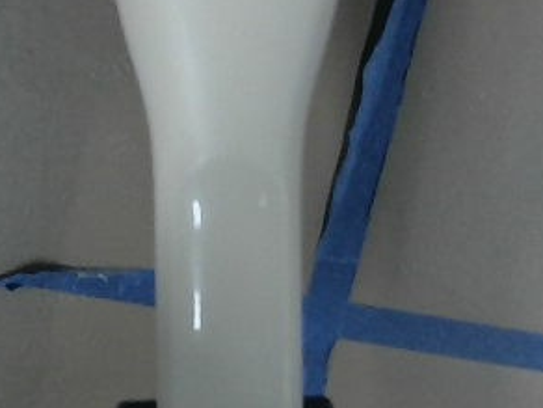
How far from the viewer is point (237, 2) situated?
119mm

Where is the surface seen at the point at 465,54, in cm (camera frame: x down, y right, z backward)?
(-3.1, 4.1, -18.5)

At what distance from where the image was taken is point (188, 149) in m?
0.124

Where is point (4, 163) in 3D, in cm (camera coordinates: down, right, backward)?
(-0.9, -6.0, -18.8)

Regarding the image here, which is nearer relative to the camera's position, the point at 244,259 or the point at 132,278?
the point at 244,259

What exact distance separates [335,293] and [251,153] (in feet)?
0.289

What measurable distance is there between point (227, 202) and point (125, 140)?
0.227 feet

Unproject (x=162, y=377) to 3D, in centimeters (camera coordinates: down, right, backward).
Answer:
(2.6, -1.7, -13.3)

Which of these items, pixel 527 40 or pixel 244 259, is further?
pixel 527 40

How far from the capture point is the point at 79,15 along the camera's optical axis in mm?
176

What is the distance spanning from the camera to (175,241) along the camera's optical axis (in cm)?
12.7

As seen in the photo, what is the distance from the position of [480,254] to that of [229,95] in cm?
10.2

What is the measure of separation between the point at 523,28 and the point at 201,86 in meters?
0.090

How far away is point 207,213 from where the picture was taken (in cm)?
12.5

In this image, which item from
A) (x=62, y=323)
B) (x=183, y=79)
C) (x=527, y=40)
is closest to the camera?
(x=183, y=79)

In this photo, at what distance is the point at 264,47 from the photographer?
121 millimetres

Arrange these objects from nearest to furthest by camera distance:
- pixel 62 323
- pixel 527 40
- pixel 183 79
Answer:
pixel 183 79, pixel 527 40, pixel 62 323

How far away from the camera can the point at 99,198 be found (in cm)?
19.3

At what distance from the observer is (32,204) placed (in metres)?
0.193

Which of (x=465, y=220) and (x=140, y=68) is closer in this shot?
(x=140, y=68)

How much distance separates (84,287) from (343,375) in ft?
0.216

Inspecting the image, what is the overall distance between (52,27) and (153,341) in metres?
0.080

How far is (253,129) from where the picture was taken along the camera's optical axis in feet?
0.406
